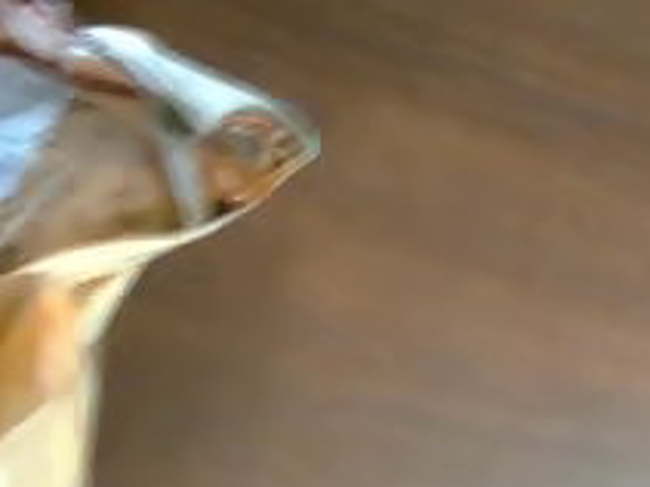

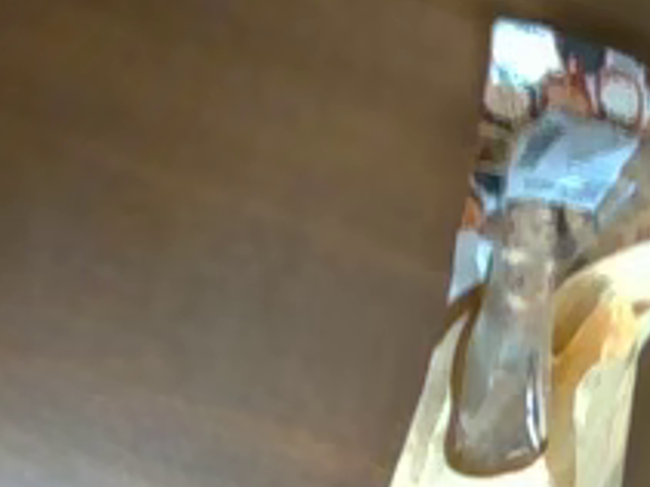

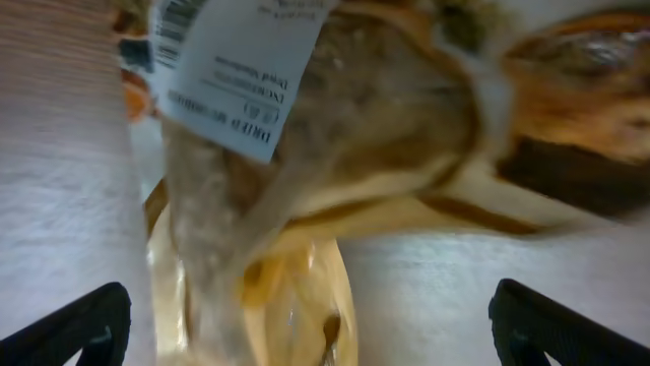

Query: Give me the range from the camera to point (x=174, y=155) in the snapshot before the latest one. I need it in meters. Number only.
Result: 0.407
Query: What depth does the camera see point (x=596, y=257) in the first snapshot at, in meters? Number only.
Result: 0.363
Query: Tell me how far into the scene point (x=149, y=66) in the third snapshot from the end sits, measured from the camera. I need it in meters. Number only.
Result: 0.287
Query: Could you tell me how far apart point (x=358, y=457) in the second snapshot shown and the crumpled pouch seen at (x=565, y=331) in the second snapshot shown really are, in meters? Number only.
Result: 0.102
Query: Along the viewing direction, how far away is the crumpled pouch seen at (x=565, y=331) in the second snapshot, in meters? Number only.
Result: 0.312
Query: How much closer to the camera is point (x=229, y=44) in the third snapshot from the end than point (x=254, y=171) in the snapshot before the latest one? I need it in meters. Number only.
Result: 0.063
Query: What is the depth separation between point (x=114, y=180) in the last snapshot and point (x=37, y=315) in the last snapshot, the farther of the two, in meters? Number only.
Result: 0.027
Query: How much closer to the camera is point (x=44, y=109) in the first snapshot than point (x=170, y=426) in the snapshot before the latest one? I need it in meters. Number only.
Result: 0.100
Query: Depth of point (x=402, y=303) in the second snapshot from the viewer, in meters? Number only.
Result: 0.377
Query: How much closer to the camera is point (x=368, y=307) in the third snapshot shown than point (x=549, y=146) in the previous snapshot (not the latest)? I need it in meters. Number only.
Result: 0.170
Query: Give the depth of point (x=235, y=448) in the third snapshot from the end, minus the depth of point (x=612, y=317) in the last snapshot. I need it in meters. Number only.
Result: 0.147
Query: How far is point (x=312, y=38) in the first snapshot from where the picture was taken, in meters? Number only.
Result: 0.340
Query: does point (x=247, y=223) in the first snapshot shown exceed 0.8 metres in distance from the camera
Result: No.
